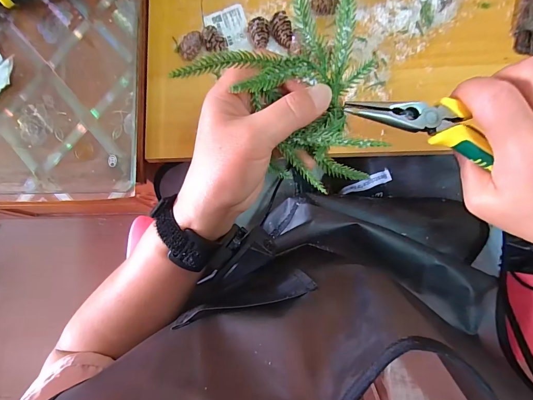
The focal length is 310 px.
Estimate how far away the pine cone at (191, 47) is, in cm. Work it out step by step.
Endpoints: (190, 31), (190, 61)
Actual size ≈ 3.5 cm
Size in pixels = 61 − 31 = 30 px
Depth = focal length × actual size / size in pixels = 310 × 3.5 / 30 = 36.2 cm
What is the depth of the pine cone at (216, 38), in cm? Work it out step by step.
Endpoints: (201, 39), (226, 39)
Actual size ≈ 3.0 cm
Size in pixels = 226 − 201 = 25 px
Depth = focal length × actual size / size in pixels = 310 × 3.0 / 25 = 37.2 cm
